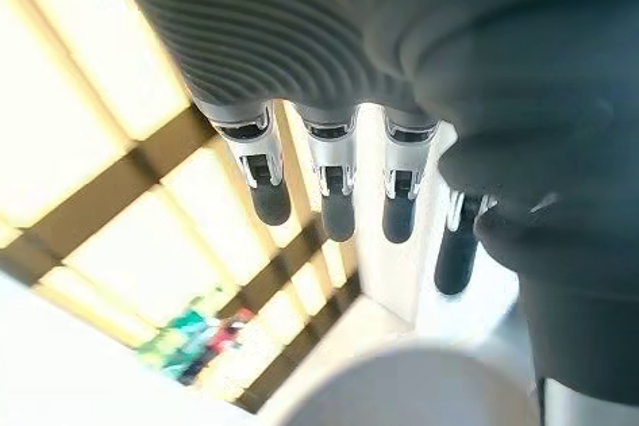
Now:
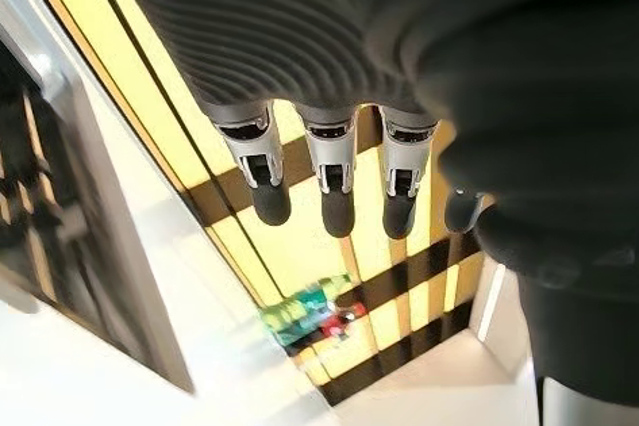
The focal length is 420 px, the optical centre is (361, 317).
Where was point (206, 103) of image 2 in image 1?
on the gripper
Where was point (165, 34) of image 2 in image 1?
on the gripper
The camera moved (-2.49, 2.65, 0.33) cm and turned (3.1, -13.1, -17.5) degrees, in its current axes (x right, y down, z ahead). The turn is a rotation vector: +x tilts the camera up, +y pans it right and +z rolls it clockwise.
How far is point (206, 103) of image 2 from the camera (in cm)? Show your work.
In image 1: it moves with the camera, so can't triangulate
Estimated depth ≈ 9.3 cm
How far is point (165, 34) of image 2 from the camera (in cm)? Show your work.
In image 1: it moves with the camera, so can't triangulate
Estimated depth ≈ 7.4 cm
